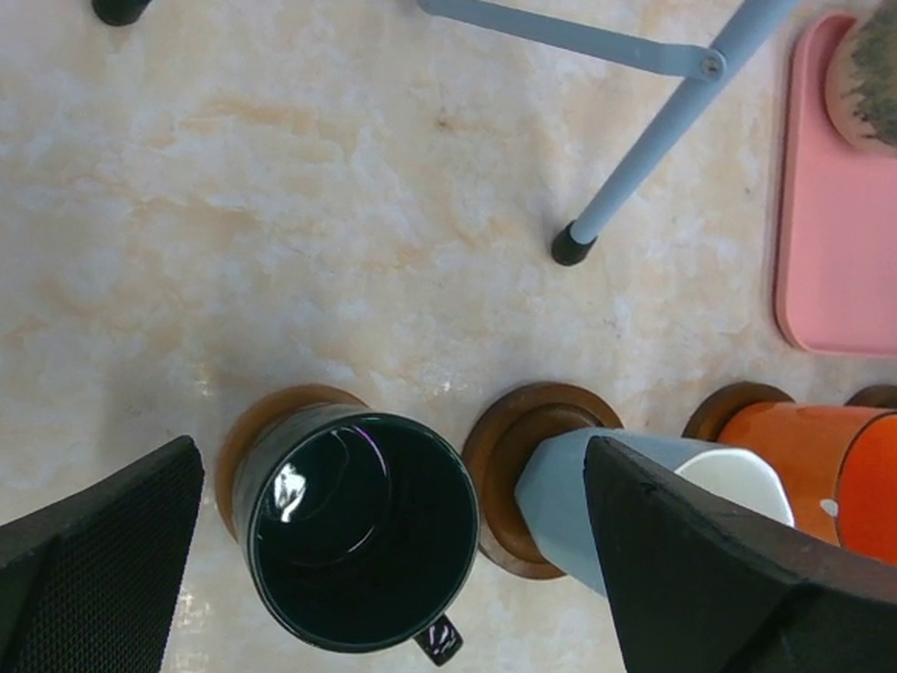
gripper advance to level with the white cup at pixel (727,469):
6.4 cm.
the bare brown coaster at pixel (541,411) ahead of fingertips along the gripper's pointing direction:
13.4 cm.
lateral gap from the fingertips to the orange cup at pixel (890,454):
27.7 cm right.
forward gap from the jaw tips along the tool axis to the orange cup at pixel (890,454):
11.9 cm.
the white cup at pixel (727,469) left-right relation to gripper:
Right.
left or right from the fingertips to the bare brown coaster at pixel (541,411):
Right.
